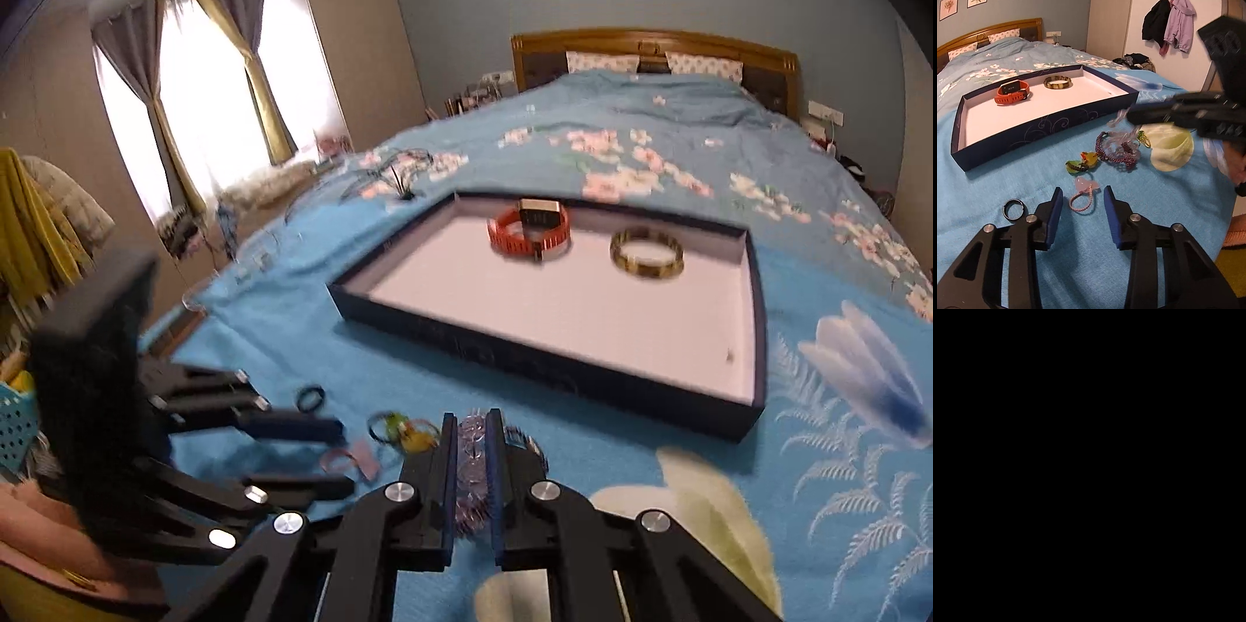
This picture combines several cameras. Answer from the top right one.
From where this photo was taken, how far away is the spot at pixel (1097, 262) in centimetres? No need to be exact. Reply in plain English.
It's roughly 9 cm from the lens.
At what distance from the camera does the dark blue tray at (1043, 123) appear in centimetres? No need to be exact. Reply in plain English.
The camera is 16 cm from the dark blue tray at (1043, 123).
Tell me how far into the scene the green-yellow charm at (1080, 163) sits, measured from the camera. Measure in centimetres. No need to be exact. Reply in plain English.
It's about 15 cm away.
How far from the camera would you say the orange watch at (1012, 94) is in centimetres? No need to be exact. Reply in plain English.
The camera is 21 cm from the orange watch at (1012, 94).
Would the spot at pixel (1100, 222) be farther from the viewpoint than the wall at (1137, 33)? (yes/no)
no
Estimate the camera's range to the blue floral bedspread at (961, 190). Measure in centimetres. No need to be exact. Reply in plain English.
11 cm or so.
